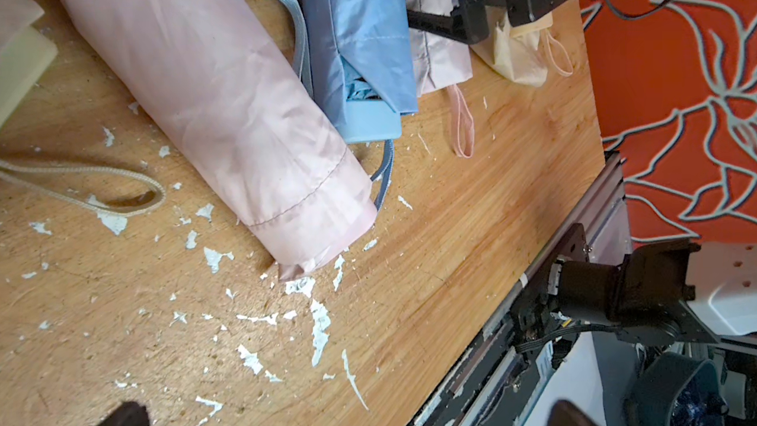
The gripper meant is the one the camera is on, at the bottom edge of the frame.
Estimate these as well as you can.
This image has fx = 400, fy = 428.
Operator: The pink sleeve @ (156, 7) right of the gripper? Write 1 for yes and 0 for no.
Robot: 0
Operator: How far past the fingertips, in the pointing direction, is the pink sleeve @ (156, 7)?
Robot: Around 4.1 inches forward.
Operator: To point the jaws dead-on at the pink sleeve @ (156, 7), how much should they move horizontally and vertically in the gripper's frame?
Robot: Move 2.9 inches left and 3.1 inches up.
